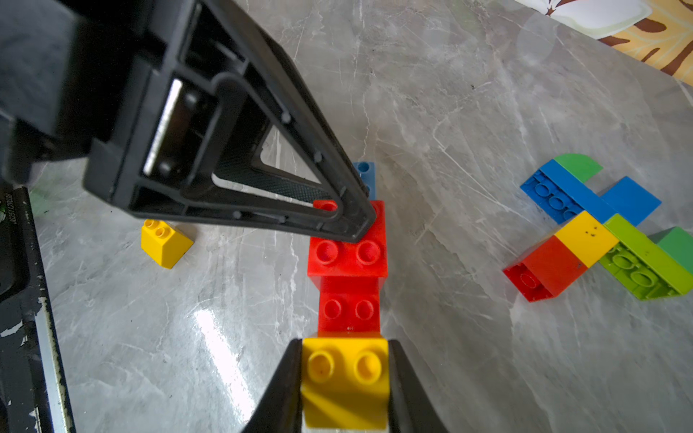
is point 108,245 behind the yellow brick @ 345,383 depth-wise
Yep
Estimate the camera's range to point 396,113. Reply in plain English.
That's 12.1 inches.
Hey, which is nearer the camera, point 131,264 or point 376,249? Reply in plain English.
Point 376,249 is closest.
Tell me by how much point 299,266 is farther from the camera than point 338,262. Reply in plain English.
My estimate is 5.3 inches.
How far are the yellow brick @ 345,383 and point 376,249 from each other? Reply in plain English.
It comes to 1.8 inches.
Distance of point 370,225 from the lens? Reply in plain English.
3.7 inches, roughly.
